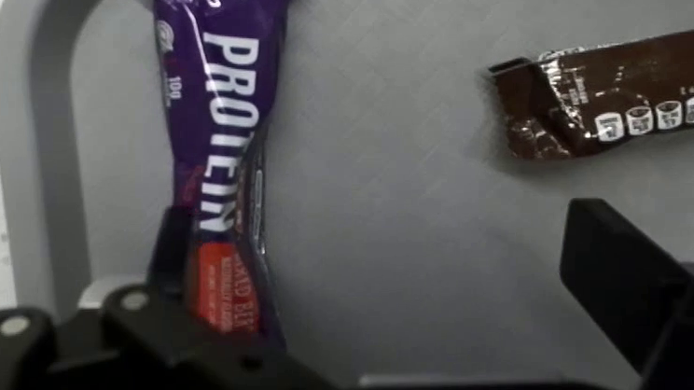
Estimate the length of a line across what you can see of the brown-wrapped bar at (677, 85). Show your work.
Physical size ~ 2.7 cm
Edges: (667, 35), (686, 128)
Size in the image = sqrt((686 - 667)**2 + (128 - 35)**2) = 95 px
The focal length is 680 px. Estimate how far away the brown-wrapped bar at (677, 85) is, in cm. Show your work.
Depth = focal length * physical size / size in the image = 680 * 2.7 / 95 = 19.3 cm
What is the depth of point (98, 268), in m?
0.224
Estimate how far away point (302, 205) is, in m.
0.224
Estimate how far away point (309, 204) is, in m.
0.224
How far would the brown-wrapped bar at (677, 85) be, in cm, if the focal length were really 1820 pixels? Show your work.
Depth = focal length * physical size / size in the image = 1820 * 2.7 / 95 = 51.7 cm
